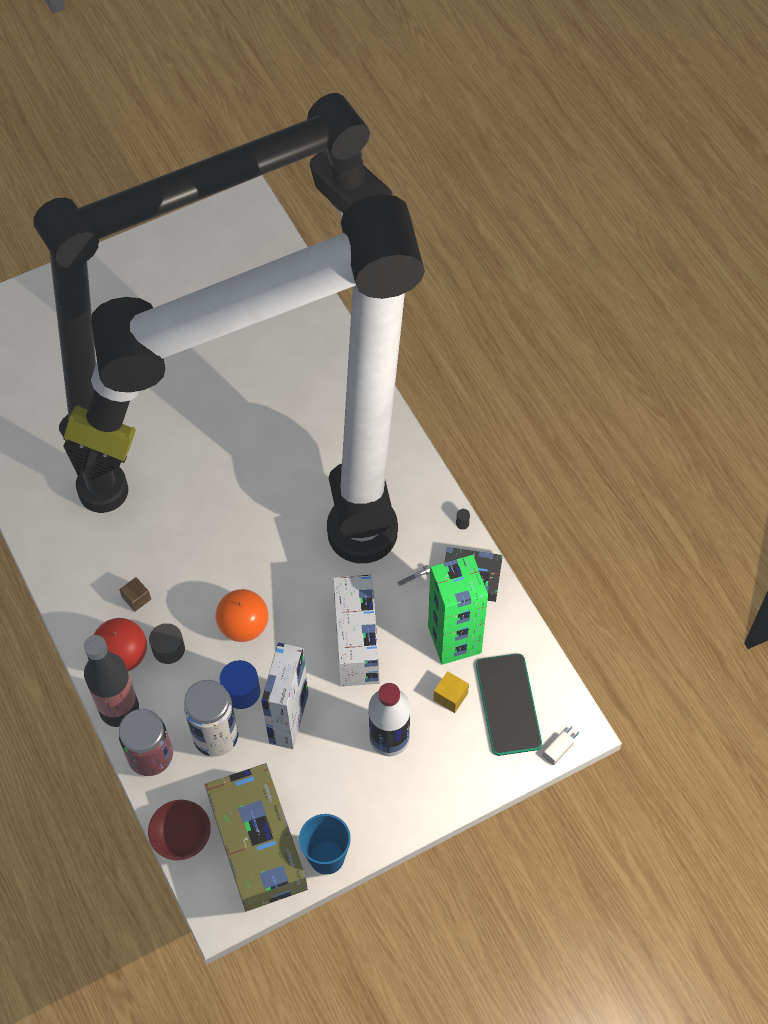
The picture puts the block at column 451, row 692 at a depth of 2.48 meters.
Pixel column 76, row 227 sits 2.12 meters from the camera.
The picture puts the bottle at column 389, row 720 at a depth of 2.36 meters.
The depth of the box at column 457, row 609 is 2.38 meters.
